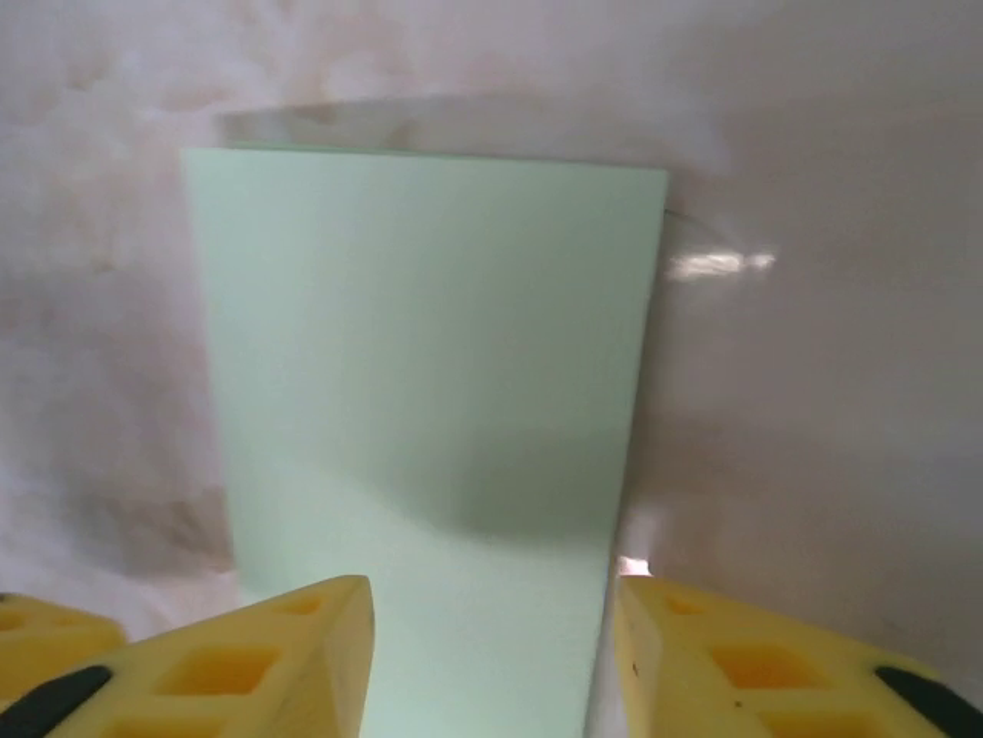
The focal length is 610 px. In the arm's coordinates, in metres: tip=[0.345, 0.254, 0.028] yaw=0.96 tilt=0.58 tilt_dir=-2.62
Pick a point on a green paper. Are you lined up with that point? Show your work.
Green paper: at (427, 319)
Spot straight below the gripper: (544, 555)
Error right in the picture ~ -0.023 m
Error up in the picture ~ 0.041 m
Picture right, in the arm's axes = (cos(yaw), sin(yaw)) = (cos(0.96), sin(0.96)) = (0.574, 0.819)
Picture up, in the arm's axes = (-sin(yaw), cos(yaw)) = (-0.819, 0.574)
Move = error right * picture right + error up * picture up = -0.023 * (0.574, 0.819) + 0.041 * (-0.819, 0.574) = (-0.047, 0.005) m
New position = tip + move = (0.345, 0.254) + (-0.047, 0.005) = (0.298, 0.259) m
Distance to move = sqrt((-0.047)**2 + 0.005**2) = 0.047 m
Lined up (within 0.02 m)? 0.047 >= 0.02, so no
